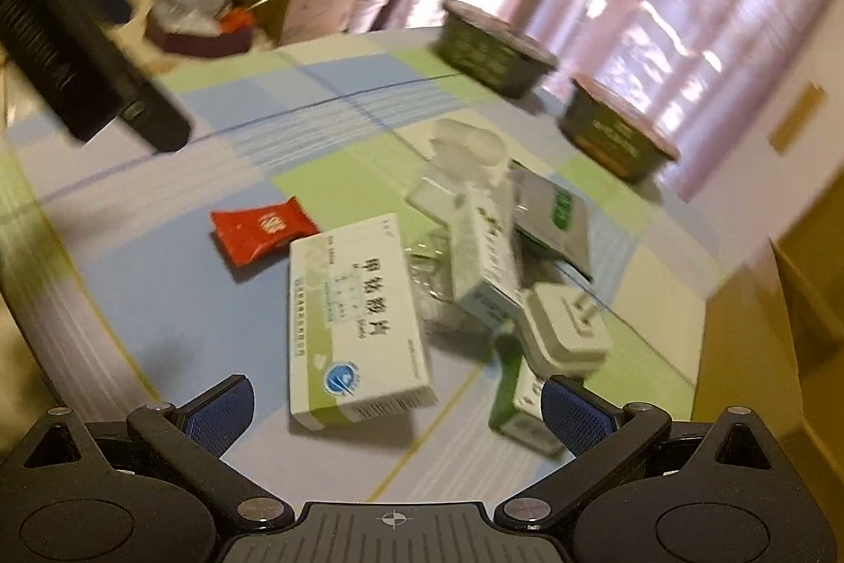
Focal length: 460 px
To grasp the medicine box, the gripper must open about 7.2 cm.
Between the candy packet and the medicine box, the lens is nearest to the medicine box.
